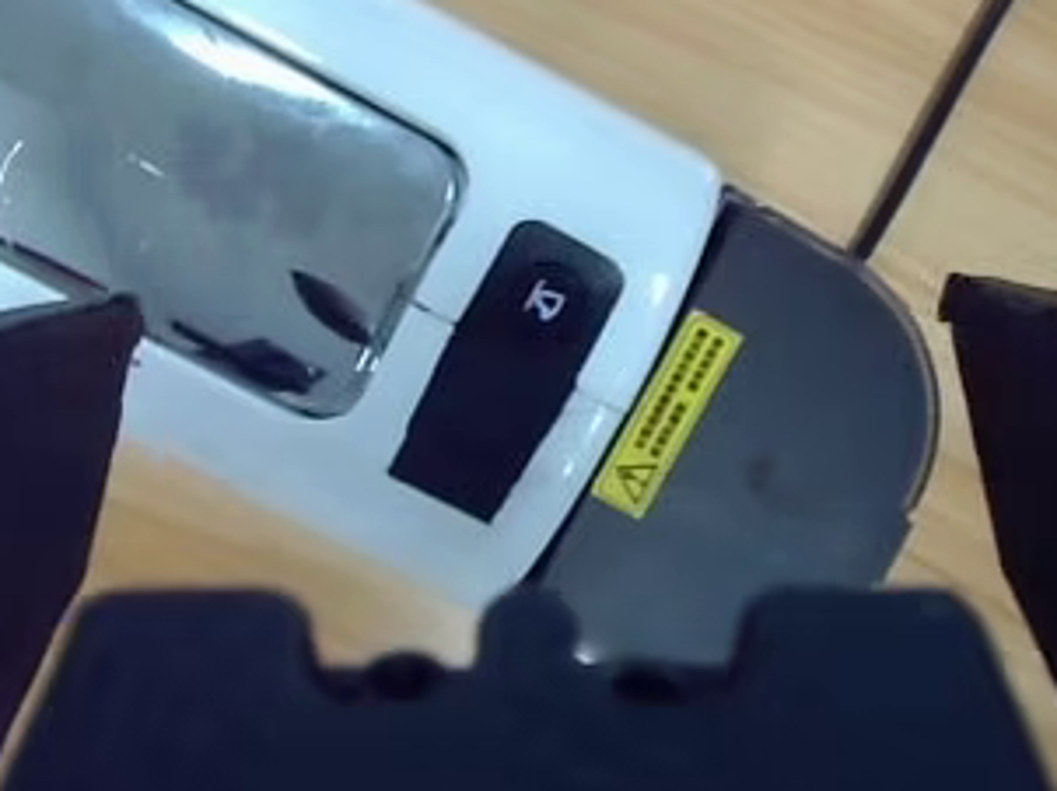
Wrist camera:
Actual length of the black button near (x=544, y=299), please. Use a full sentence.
In real life, the black button near (x=544, y=299) is about 46 millimetres long.
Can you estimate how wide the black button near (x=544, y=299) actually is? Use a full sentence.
From the image, the width of the black button near (x=544, y=299) is estimated at 21 millimetres.
